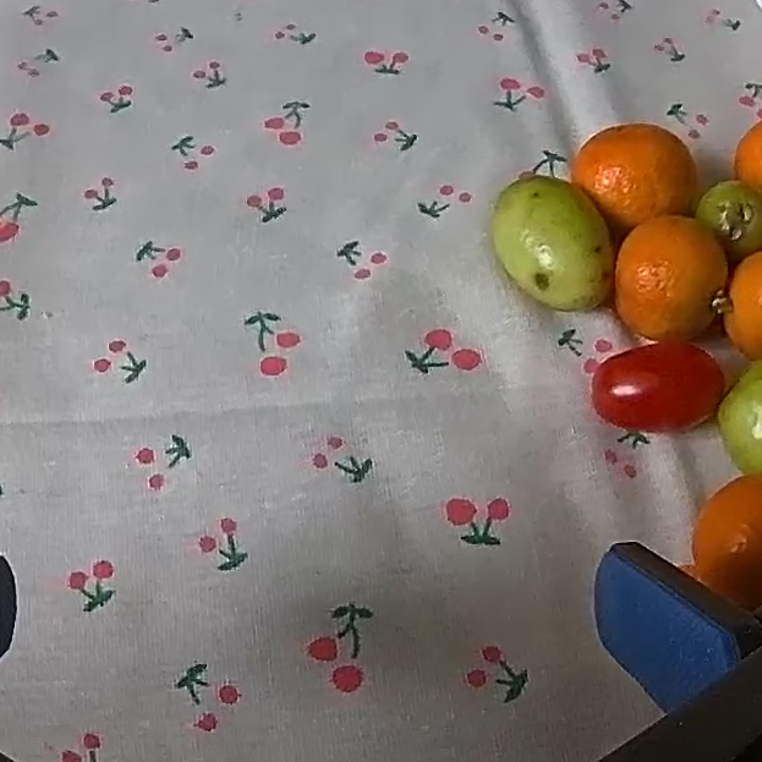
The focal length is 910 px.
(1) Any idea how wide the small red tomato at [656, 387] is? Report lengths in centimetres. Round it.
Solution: 2 centimetres
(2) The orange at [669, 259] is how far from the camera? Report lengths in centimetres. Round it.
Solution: 20 centimetres
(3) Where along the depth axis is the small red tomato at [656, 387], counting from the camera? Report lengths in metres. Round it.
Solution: 0.20 metres
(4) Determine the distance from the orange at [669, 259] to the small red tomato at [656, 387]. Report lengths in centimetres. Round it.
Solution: 3 centimetres
